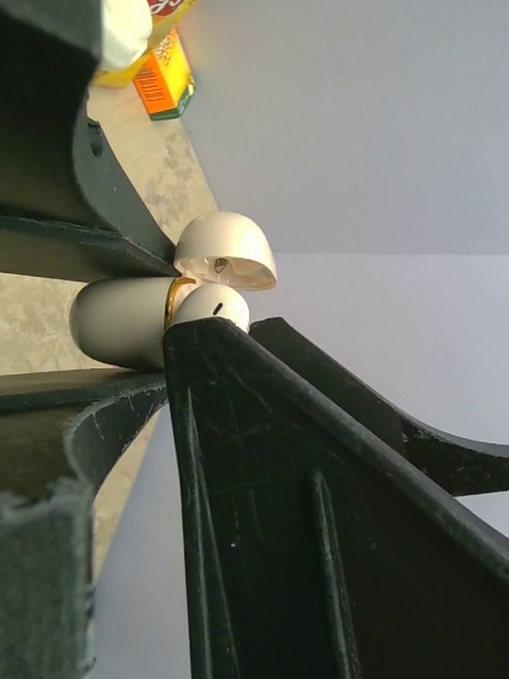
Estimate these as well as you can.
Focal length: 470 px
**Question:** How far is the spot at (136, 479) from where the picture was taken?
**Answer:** About 29.5 inches.

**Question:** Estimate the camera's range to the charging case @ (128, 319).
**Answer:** I'd estimate 4.2 inches.

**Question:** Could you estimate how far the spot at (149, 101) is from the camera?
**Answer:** Estimated at 25.1 inches.

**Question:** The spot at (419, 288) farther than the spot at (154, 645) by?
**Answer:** Roughly 7.9 inches farther from the camera.

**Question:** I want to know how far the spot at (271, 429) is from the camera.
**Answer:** 3.2 inches from the camera.

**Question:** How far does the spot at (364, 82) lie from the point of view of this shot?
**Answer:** About 24.3 inches.

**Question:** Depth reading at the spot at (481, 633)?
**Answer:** About 2.8 inches from the camera.

